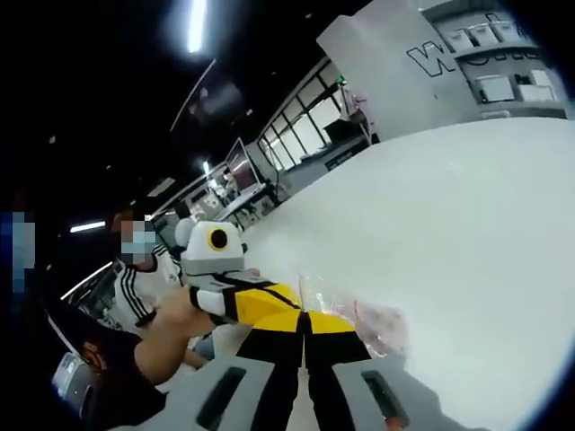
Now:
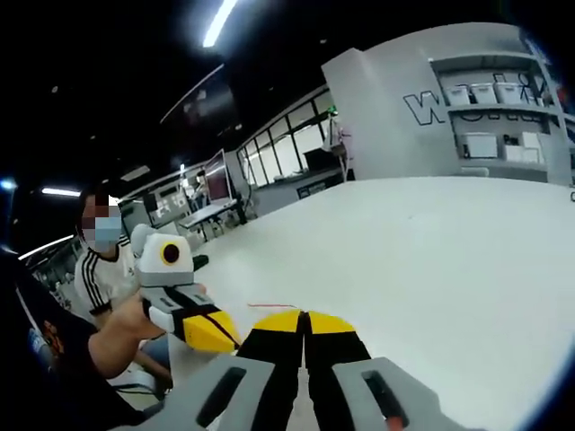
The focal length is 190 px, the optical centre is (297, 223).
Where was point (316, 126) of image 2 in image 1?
[329, 99]
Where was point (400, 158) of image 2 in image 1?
[420, 114]
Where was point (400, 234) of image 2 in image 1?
[437, 184]
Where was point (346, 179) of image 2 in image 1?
[371, 143]
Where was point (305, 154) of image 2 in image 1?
[326, 129]
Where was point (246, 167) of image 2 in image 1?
[270, 154]
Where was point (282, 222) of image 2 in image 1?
[315, 196]
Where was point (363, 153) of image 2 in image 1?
[383, 115]
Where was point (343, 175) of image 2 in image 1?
[368, 140]
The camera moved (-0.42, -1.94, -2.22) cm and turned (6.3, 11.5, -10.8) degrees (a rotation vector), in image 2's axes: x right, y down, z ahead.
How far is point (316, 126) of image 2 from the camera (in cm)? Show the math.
In image 1: (329, 99)
Lens distortion: too large to triangulate
Estimated depth ≈ 367.1 cm
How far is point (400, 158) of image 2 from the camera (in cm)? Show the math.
In image 1: (420, 114)
Lens distortion: too large to triangulate
Estimated depth ≈ 213.7 cm
